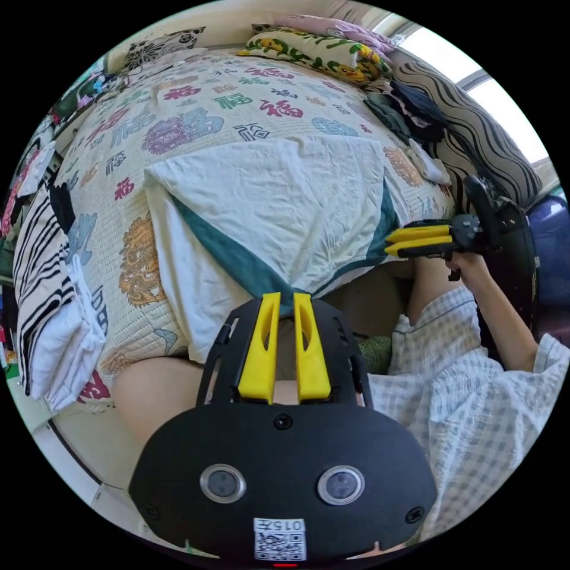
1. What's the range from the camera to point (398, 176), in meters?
0.397
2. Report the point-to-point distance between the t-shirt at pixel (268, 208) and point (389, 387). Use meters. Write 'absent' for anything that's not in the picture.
0.346
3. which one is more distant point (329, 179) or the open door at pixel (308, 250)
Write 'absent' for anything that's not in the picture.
absent
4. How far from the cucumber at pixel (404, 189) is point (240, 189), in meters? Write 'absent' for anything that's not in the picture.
absent
